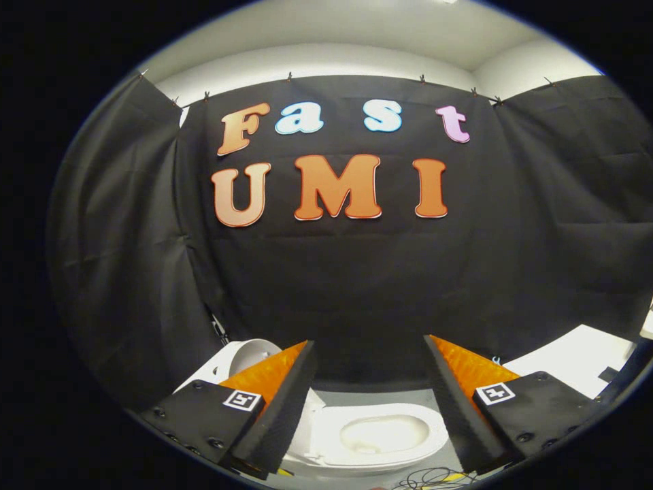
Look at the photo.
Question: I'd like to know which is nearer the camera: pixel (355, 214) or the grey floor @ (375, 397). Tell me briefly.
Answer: Should be pixel (355, 214).

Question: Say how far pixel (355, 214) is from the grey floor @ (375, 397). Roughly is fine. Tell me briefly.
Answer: Close to 132 centimeters.

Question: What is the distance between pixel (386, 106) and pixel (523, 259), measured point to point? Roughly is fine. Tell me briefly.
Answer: About 122 centimeters apart.

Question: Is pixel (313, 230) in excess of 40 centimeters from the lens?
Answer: yes

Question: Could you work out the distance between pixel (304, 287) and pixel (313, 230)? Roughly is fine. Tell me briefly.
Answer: Estimated: 31 centimeters.

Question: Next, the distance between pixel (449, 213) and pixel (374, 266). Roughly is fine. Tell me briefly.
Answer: I get 46 centimeters.

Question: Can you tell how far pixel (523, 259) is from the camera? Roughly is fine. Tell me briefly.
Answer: Roughly 86 centimeters.

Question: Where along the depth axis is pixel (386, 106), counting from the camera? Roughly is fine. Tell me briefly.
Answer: I'd estimate 94 centimeters.

